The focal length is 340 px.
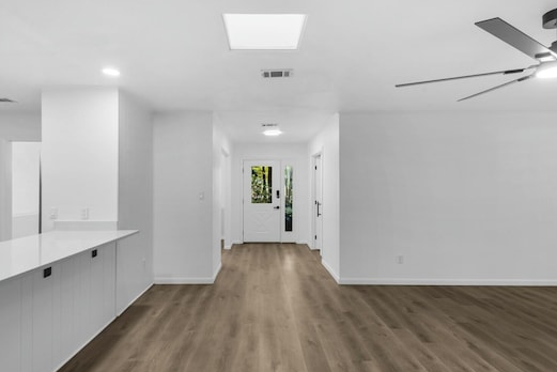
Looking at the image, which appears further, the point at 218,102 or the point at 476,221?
the point at 476,221

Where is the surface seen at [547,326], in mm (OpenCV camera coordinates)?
(2653, 1383, 3542)

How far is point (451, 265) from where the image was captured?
494cm

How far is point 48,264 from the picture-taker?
195 cm

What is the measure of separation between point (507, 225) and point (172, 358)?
15.3ft

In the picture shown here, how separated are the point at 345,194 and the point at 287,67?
2.39 meters

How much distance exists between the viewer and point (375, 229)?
193 inches

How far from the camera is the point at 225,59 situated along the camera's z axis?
272 cm

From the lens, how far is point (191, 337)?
312cm

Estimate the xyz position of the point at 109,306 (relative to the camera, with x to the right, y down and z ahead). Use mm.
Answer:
(-1676, 1188, 3372)

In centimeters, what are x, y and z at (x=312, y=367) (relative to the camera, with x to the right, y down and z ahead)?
(26, 137, 266)

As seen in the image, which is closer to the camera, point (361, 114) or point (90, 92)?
point (90, 92)

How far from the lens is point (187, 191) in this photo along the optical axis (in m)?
4.70

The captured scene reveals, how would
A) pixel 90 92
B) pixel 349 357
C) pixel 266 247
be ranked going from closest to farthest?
pixel 349 357
pixel 90 92
pixel 266 247

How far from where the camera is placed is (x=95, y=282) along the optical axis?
10.1ft

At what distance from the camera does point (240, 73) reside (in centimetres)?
306

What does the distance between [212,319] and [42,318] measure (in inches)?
63.6

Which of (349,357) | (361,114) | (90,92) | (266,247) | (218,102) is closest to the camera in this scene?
(349,357)

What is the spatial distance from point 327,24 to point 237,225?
20.9 ft

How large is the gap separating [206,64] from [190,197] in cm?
229

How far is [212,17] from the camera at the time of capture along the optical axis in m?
2.05

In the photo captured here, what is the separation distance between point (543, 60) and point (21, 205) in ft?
21.7

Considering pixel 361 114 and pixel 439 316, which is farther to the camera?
pixel 361 114
